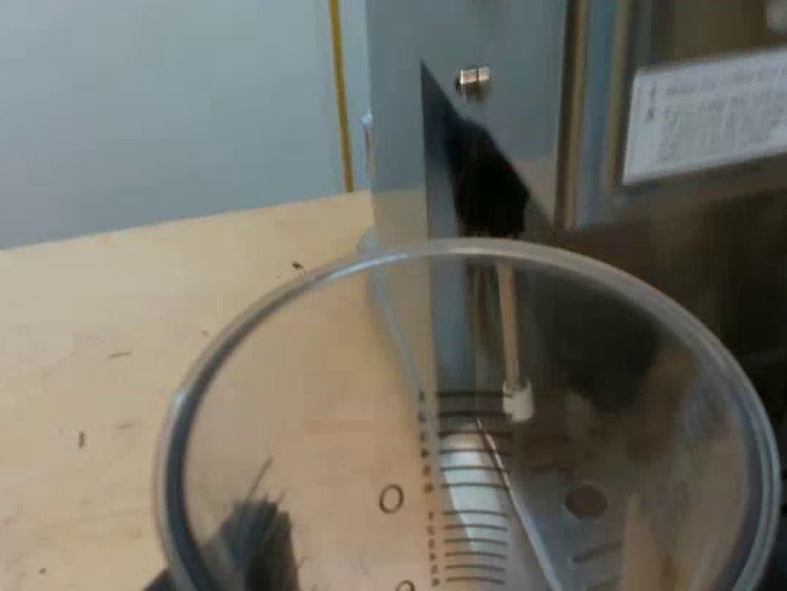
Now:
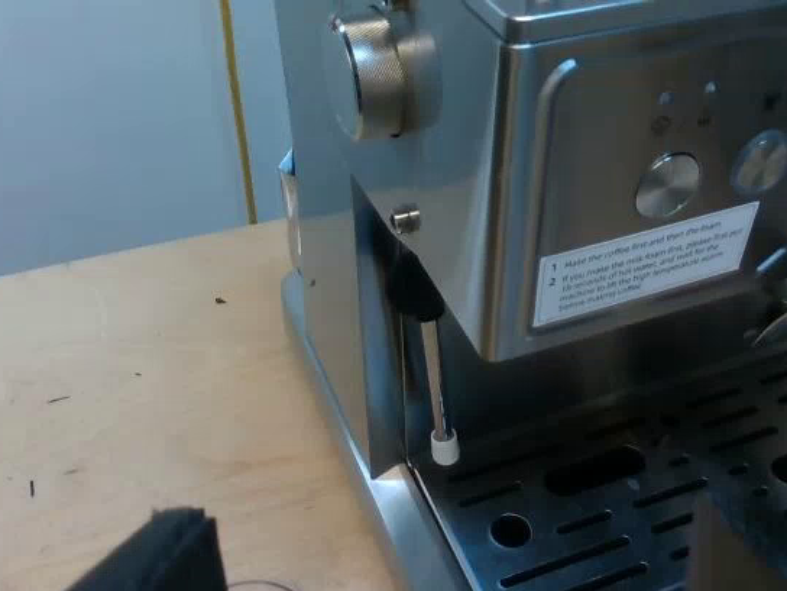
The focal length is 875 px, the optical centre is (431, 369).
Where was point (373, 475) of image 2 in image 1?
[441, 434]
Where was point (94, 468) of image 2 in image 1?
[149, 424]
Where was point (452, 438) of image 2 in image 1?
[525, 389]
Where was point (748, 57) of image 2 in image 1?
out of view
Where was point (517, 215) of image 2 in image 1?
[604, 7]
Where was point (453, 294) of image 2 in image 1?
[525, 152]
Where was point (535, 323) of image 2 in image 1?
[626, 178]
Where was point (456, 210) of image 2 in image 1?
[530, 34]
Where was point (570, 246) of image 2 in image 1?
[675, 63]
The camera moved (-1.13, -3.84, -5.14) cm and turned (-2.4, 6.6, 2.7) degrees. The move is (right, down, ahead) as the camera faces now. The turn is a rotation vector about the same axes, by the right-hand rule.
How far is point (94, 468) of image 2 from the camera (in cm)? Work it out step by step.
Same point in image 1: (149, 424)
Lens distortion: small
With the camera's turn undone = (149, 424) rotated by (2.4, -6.6, -2.7) degrees = (36, 405)
Parallax in y = 405 - 468 = -63 px
Pixels from centre = 405 - 369 = 36 px
Depth = (focal length * move down - pixels from centre * move ahead) / parallax = (875 * (-3.84) - 36 * (-5.14)) / (-63) = (-3360 - (-185.04)) / (-63) = -3174.96 / (-63) = 50.4 cm
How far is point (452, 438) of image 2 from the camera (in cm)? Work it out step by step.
Same point in image 1: (525, 389)
Lens distortion: small
With the camera's turn undone = (525, 389) rotated by (2.4, -6.6, -2.7) degrees = (424, 350)
Parallax in y = 350 - 438 = -88 px
Pixels from centre = 350 - 369 = -19 px
Depth = (focal length * move down - pixels from centre * move ahead) / parallax = (875 * (-3.84) - (-19) * (-5.14)) / (-88) = (-3360 - 97.66) / (-88) = -3457.66 / (-88) = 39.3 cm
